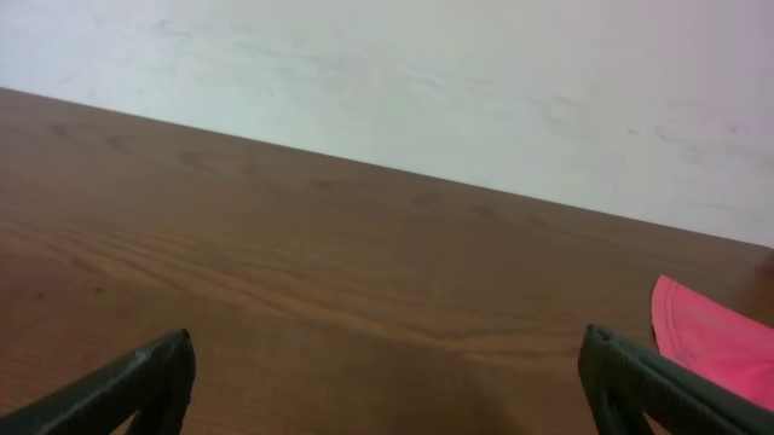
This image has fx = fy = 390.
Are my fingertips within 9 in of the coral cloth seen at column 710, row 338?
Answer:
No.
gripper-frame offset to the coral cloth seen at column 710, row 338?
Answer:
12.7 in right, 7.8 in down, 9.0 in forward.
